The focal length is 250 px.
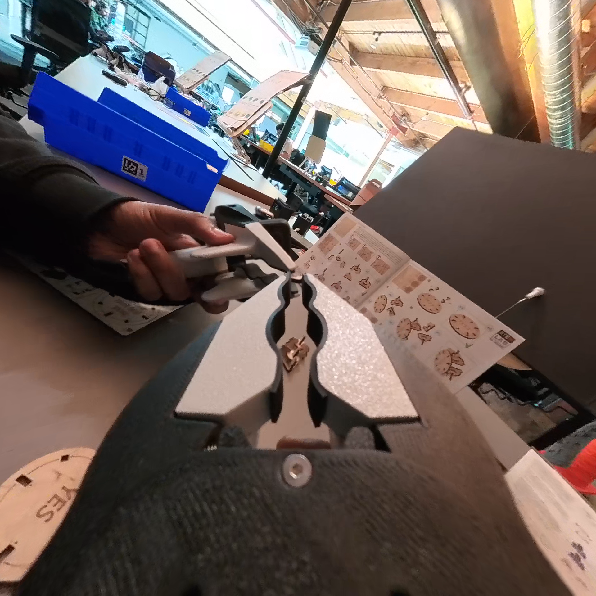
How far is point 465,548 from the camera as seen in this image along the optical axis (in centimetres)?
4.1

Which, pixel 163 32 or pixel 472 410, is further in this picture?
pixel 163 32

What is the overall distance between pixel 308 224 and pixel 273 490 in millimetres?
826

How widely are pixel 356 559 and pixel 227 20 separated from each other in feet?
23.35

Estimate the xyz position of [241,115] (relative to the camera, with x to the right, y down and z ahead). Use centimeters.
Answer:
(-26.5, -86.5, 118.4)

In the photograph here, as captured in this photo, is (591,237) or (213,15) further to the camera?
(213,15)

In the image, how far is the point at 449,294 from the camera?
1.164 ft

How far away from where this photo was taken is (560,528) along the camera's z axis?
31.7 cm

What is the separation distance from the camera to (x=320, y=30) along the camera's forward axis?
498.2 centimetres

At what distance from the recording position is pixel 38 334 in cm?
18.7

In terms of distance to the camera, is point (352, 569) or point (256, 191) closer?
point (352, 569)

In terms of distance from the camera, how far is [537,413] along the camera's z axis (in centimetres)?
251.1

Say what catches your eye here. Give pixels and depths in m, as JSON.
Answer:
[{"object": "instruction sheet", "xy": [419, 306], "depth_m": 0.371}, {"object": "grey table", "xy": [65, 371], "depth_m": 0.177}, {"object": "black board", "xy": [484, 209], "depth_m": 0.403}]

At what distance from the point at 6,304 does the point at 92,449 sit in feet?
0.46

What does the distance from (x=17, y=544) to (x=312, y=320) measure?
16.6 centimetres

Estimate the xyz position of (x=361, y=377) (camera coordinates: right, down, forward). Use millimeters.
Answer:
(19, 24, 74)

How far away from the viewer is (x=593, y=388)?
26.5 centimetres

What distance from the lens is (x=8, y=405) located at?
0.15m
